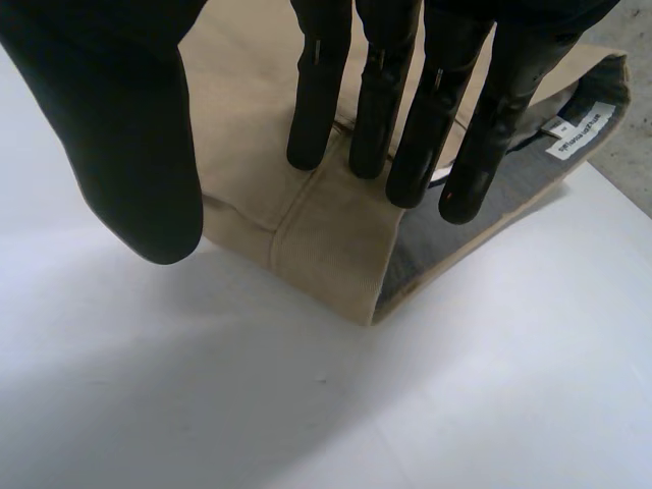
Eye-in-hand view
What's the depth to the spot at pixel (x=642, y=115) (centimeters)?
approx. 48.9 cm
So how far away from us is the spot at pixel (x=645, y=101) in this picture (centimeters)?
approx. 48.6 cm
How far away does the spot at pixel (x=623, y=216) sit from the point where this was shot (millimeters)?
approx. 455 mm
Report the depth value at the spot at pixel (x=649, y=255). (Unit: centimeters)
approx. 41.7 cm
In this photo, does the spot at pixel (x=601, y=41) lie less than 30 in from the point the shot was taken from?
yes
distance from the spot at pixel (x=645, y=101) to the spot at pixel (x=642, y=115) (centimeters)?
approx. 1.7 cm
